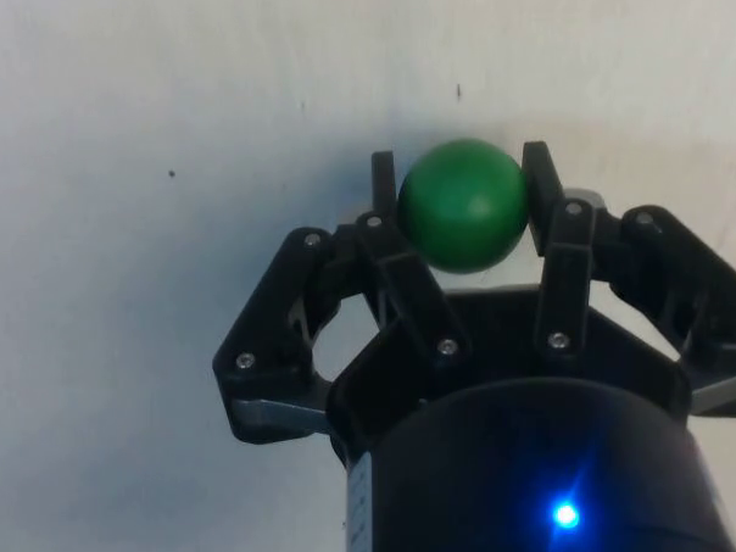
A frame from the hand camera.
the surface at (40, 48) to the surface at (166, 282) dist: 102 mm
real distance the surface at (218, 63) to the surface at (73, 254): 103 mm
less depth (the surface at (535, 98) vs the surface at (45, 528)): the surface at (535, 98)
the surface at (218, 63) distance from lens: 265 mm
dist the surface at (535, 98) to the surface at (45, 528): 336 mm
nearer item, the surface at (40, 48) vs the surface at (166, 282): the surface at (40, 48)
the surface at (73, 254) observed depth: 306 mm
